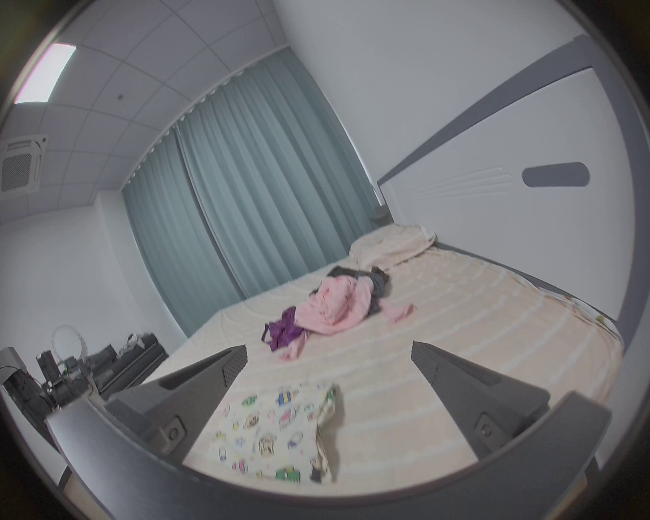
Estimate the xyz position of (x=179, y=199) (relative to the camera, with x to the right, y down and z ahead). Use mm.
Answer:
(-1744, -737, 1683)

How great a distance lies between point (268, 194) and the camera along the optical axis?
5.307 ft

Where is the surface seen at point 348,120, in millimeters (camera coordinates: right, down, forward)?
(200, -1134, 1176)

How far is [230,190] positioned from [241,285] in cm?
104.3

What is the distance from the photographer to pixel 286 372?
46.3 cm

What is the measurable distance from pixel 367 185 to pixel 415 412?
1.68m

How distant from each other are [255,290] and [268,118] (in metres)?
1.84

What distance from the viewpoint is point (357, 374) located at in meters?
0.36

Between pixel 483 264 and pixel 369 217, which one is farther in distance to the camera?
pixel 369 217

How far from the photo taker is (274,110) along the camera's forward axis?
4.653 feet

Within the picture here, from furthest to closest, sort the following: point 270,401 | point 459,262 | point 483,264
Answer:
point 459,262
point 483,264
point 270,401

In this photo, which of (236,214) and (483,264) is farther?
(236,214)

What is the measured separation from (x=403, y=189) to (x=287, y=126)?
136.4 centimetres

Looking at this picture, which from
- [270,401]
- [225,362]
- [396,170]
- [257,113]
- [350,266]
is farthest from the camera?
[257,113]

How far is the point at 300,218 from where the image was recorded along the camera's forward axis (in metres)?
1.65

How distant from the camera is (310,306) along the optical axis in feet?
2.16

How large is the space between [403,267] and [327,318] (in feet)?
1.41

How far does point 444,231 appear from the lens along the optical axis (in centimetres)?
65.2

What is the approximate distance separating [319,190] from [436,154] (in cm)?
125.1

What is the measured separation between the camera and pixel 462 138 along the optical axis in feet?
1.06

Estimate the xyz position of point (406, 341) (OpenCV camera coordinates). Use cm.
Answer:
(20.5, 20.0, 38.9)

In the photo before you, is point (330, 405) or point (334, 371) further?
point (334, 371)

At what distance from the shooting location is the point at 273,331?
622 millimetres
